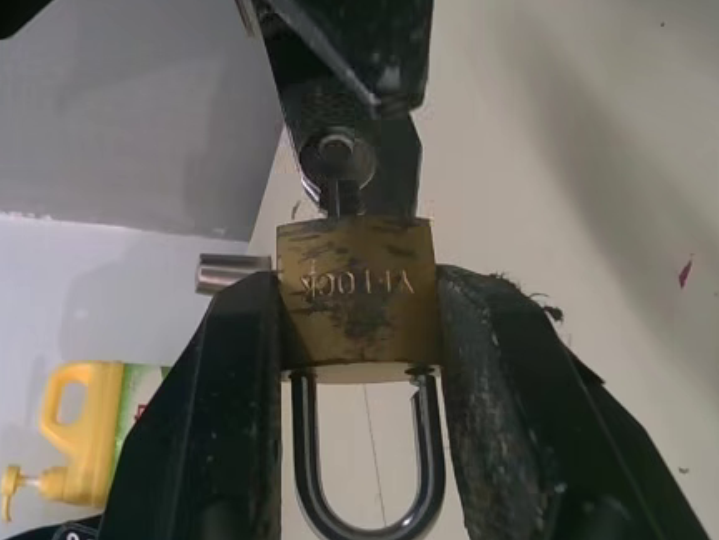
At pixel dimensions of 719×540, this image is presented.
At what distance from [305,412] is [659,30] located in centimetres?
15.8

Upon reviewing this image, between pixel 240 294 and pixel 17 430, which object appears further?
pixel 17 430

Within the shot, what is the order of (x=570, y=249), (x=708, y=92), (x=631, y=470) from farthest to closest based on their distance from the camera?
(x=570, y=249)
(x=708, y=92)
(x=631, y=470)

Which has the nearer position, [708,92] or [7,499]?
[708,92]

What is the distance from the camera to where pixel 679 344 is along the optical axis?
174 millimetres

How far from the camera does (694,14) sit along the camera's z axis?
0.176 m

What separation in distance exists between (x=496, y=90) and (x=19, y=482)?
2.069ft

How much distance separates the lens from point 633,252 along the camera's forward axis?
0.633 ft

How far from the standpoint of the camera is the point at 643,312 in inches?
7.36

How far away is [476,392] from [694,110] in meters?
0.130

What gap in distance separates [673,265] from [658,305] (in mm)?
12

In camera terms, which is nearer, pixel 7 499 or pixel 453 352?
pixel 453 352

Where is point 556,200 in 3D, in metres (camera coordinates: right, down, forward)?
(0.067, -0.024, 0.231)

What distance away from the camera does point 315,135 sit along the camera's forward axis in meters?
0.117

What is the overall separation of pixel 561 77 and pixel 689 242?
0.086 meters

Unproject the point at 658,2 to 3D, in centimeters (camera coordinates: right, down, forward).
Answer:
(8.4, -7.6, 18.9)

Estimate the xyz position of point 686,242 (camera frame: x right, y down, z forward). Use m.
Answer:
(0.083, -0.007, 0.174)

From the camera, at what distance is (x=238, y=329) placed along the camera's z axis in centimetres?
8.0

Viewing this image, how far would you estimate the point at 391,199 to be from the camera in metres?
0.120

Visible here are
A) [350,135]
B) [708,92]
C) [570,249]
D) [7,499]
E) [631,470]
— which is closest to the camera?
[631,470]

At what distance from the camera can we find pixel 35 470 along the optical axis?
0.742m

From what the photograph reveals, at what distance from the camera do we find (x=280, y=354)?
9.2 cm

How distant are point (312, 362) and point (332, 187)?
3.4 centimetres
